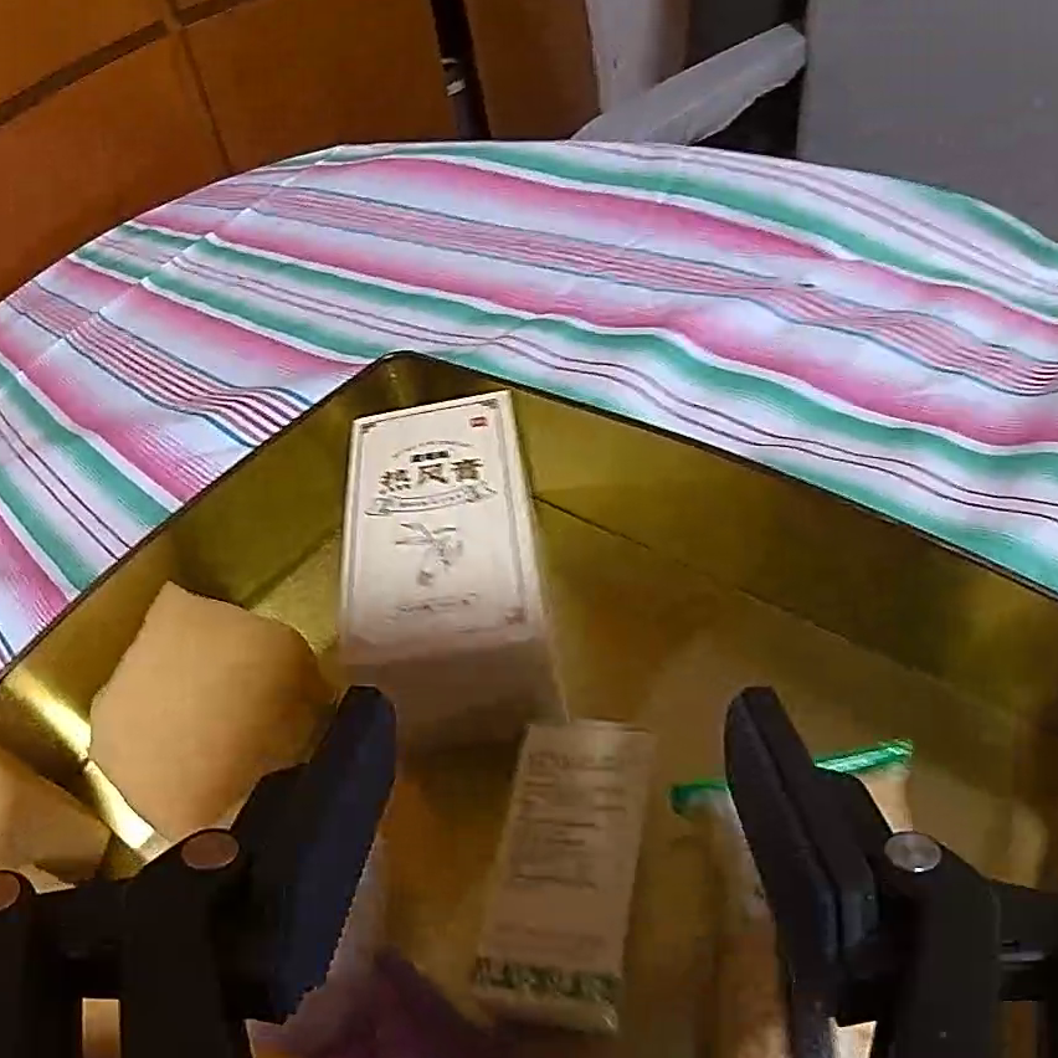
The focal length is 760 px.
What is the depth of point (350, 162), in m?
0.54
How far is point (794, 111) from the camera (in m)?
0.80
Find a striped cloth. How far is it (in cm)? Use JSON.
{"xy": [1020, 396], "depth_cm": 26.1}
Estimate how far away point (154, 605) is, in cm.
20.8
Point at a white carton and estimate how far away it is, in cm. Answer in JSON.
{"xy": [440, 570], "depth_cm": 19.0}
